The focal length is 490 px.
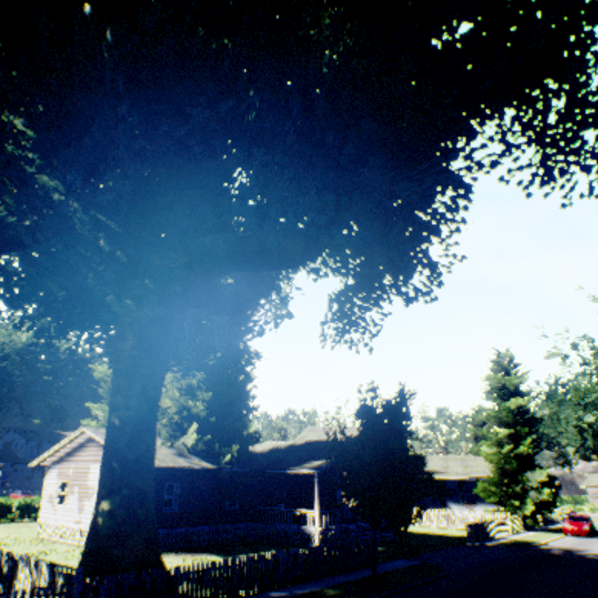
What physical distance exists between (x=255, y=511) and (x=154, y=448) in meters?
18.8

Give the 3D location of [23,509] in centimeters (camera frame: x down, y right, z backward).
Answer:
(1773, -2327, -3900)

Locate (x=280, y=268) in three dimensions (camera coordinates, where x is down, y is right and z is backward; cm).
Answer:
(-117, -80, -1916)

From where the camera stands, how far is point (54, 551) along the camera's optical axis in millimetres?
24544

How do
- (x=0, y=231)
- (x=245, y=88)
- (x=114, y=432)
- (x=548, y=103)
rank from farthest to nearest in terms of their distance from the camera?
(x=548, y=103) > (x=114, y=432) > (x=245, y=88) > (x=0, y=231)

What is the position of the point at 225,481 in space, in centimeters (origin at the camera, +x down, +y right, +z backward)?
(1179, -486, -3083)

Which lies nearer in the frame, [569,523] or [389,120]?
[389,120]

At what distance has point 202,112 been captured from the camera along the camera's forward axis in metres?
12.5

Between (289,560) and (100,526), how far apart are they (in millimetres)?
7962

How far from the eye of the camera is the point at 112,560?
1369 centimetres

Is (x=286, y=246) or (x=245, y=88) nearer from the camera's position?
(x=245, y=88)

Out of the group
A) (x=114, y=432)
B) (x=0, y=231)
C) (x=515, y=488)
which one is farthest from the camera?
(x=515, y=488)

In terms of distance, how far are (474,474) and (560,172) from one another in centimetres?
3929

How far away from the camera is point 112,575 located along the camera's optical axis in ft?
42.3

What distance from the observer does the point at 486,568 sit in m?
23.7

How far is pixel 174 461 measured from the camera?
89.2 ft

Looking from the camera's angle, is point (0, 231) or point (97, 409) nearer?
point (0, 231)

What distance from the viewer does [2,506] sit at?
124 feet

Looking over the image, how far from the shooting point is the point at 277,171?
14459 millimetres

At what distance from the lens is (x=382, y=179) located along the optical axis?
1527 centimetres

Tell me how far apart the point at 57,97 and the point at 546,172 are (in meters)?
16.1

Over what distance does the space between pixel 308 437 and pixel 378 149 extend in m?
42.1

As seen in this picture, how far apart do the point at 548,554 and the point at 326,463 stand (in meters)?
13.6
